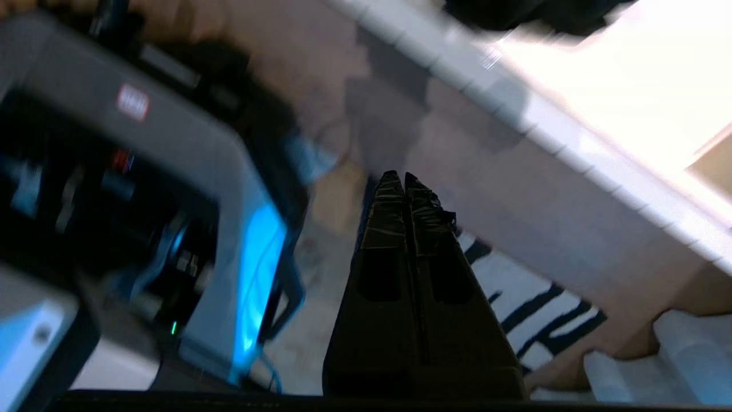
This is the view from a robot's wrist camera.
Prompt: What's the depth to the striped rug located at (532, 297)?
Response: 775 mm.

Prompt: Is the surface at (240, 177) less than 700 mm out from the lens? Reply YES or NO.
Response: YES.

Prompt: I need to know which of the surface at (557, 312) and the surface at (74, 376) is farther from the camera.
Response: The surface at (557, 312).

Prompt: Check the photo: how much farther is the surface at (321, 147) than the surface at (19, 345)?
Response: 383 mm.

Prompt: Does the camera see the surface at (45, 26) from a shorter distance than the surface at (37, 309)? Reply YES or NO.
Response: NO.

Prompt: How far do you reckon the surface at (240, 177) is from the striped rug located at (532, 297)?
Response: 646 mm.

